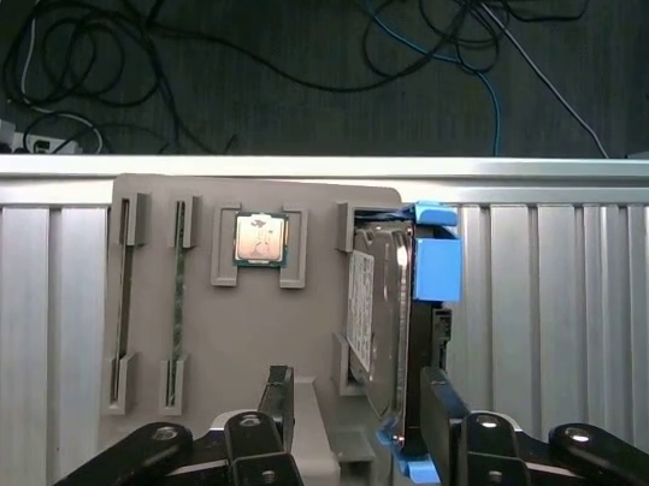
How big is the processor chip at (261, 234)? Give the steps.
Real span ≈ 3.7 cm
Endpoints: (261, 213), (261, 266)
Apparent span = 266 − 213 = 53 px
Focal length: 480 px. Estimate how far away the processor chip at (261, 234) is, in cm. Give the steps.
Distance from the camera = focal length × real span / apparent span = 480 × 3.7 / 53 = 33.5 cm
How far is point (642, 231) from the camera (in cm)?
38.6
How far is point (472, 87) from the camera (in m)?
1.25
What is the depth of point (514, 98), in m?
1.26
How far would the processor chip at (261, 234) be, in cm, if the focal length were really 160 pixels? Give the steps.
Distance from the camera = focal length × real span / apparent span = 160 × 3.7 / 53 = 11.2 cm
